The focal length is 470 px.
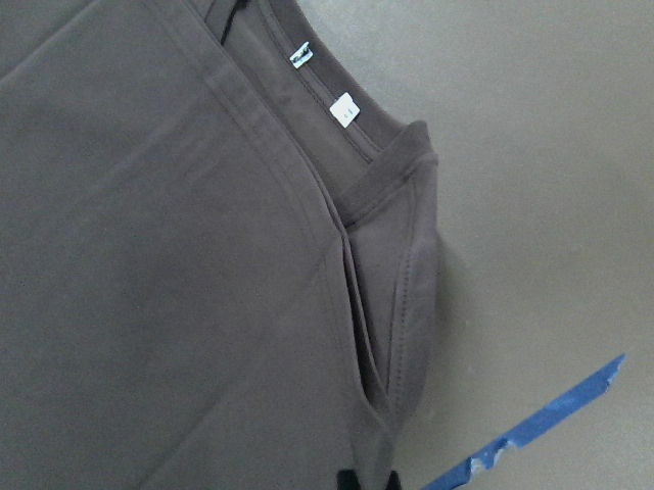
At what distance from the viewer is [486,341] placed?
0.242 meters

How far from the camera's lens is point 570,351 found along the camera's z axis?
0.234 meters

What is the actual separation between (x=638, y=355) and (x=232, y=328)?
20.6 centimetres

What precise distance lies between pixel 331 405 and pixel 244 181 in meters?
0.133

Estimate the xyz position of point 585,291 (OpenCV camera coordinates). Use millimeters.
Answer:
(129, 24, 237)

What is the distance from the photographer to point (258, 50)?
0.932ft

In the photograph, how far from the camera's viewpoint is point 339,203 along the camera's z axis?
255 millimetres

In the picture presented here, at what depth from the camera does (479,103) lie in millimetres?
259

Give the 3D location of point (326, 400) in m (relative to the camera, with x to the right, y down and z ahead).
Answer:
(-0.001, 0.079, 0.237)

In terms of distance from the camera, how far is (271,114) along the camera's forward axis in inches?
10.90

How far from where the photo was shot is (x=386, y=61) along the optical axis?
272 mm

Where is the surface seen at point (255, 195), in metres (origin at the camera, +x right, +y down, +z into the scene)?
(-0.041, -0.027, 0.269)

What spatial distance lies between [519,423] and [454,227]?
103 mm

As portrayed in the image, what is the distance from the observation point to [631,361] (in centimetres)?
22.9

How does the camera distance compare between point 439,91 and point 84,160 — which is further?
point 84,160

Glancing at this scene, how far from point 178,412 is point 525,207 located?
0.216m

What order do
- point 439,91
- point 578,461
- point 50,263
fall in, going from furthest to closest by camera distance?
1. point 50,263
2. point 439,91
3. point 578,461

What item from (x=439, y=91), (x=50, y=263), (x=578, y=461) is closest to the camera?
(x=578, y=461)

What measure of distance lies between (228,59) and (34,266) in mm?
176

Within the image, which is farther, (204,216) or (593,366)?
(204,216)

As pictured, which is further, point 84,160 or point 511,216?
point 84,160

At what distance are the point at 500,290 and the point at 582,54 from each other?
13.4cm

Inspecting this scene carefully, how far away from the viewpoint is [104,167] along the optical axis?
0.961 feet
